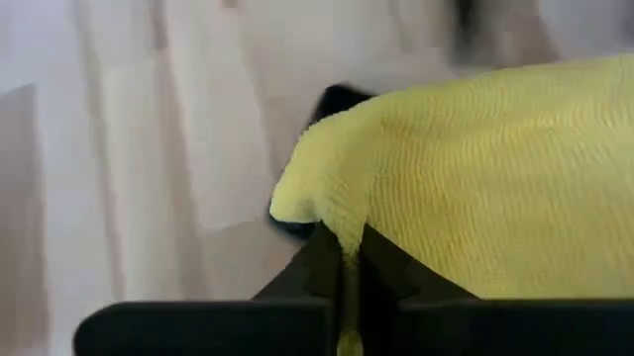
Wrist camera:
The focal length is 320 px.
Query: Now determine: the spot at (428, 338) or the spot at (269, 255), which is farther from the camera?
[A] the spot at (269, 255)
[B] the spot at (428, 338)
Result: A
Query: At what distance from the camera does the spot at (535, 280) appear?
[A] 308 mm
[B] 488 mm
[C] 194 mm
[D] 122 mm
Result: D
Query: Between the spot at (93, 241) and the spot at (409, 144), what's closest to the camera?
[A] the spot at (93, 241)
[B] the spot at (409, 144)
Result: B
